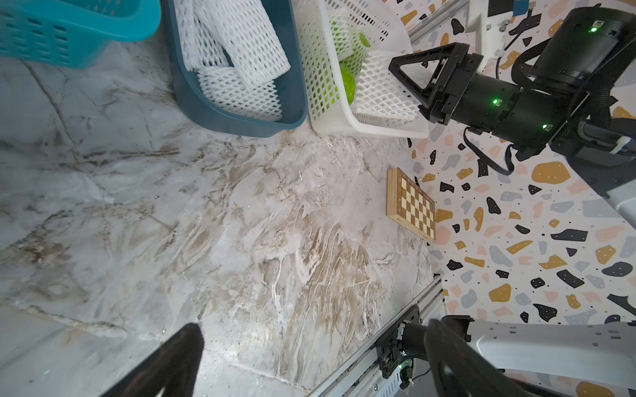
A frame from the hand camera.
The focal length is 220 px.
Question: Which is closest to the camera between the spot at (381,47) and the spot at (108,58)?
(1) the spot at (381,47)
(2) the spot at (108,58)
Answer: 2

Question: How far is it from the spot at (567,38) over to the spot at (439,245)?
(1) 207.0 centimetres
(2) 59.1 centimetres
(3) 110.6 centimetres
Answer: 2

Question: Distance of the spot at (428,178) from the lens?
(1) 204.9 centimetres
(2) 343.2 centimetres
(3) 122.3 centimetres
(4) 73.0 centimetres
Answer: 4

Question: Find the depth of the spot at (567,38).
(1) 44.8 centimetres
(2) 22.7 centimetres
Answer: 2

Question: Estimate depth: the spot at (492,196).
(1) 242.0 centimetres
(2) 122.9 centimetres
(3) 31.7 centimetres
(4) 62.4 centimetres
Answer: 4

